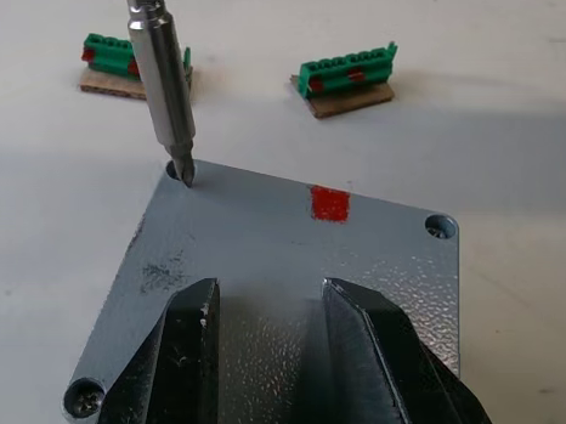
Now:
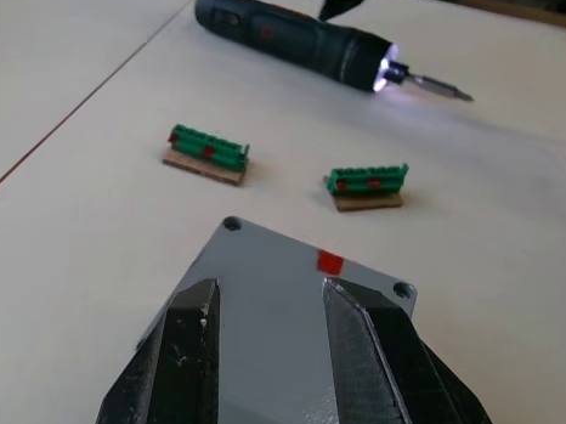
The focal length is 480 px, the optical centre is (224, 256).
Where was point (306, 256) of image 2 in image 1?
[297, 200]
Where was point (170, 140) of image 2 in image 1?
[85, 57]
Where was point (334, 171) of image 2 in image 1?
[305, 67]
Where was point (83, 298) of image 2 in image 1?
out of view
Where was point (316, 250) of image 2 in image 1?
[308, 189]
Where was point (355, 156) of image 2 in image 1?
[325, 43]
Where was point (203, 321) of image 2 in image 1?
on the gripper
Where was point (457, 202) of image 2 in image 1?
[458, 84]
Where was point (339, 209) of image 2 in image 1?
[317, 116]
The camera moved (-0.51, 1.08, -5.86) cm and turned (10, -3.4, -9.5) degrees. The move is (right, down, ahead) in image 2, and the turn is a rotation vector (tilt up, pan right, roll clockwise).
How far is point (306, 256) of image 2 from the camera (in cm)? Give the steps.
Match in image 1: (297, 200)
Lens distortion: small
With the camera's turn undone = (297, 200) rotated by (-10, 3.4, 9.5) degrees = (328, 299)
Parallax in y = 299 - 256 = 43 px
Pixels from centre = 299 - 256 = 43 px
Depth = (focal length * move down - pixels from centre * move ahead) / parallax = (480 * 1.08 - 43 * (-5.86)) / 43 = (518.4 - (-251.98)) / 43 = 770.38 / 43 = 17.9 cm
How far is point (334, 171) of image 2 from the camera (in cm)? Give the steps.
Match in image 1: (305, 67)
Lens distortion: small
With the camera's turn undone = (305, 67) rotated by (-10, 3.4, 9.5) degrees = (352, 174)
Parallax in x = 352 - 334 = 18 px
Pixels from centre = 352 - 224 = 128 px
Depth = (focal length * move right - pixels from centre * move ahead) / parallax = (480 * (-0.51) - 128 * (-5.86)) / 18 = (-244.8 - (-750.08)) / 18 = 505.28 / 18 = 28.1 cm
